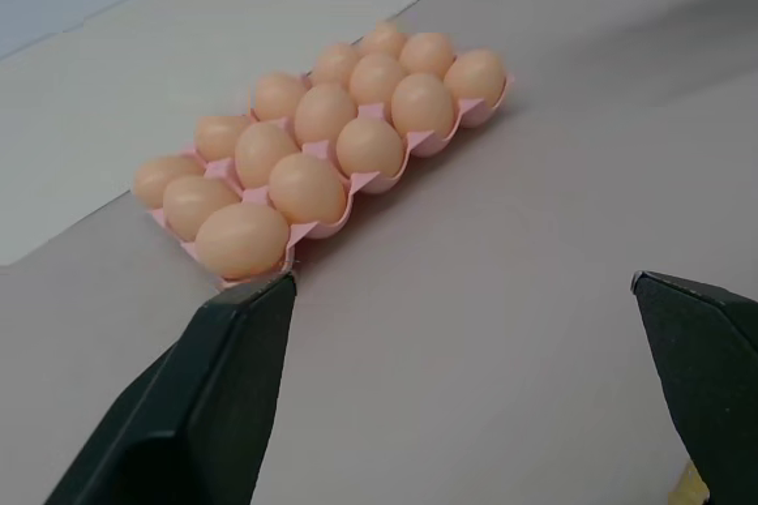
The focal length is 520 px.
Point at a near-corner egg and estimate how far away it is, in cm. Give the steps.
Position in the image: (265, 144)
Endpoints: (238, 175), (282, 129)
Size in pixels = √((282 − 238)² + (175 − 129)²) = 64 px
True size ≈ 3.8 cm
Depth = focal length × true size / size in pixels = 520 × 3.8 / 64 = 30.9 cm
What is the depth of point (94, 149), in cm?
42.0
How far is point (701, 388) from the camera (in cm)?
8.1
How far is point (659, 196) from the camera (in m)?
0.28
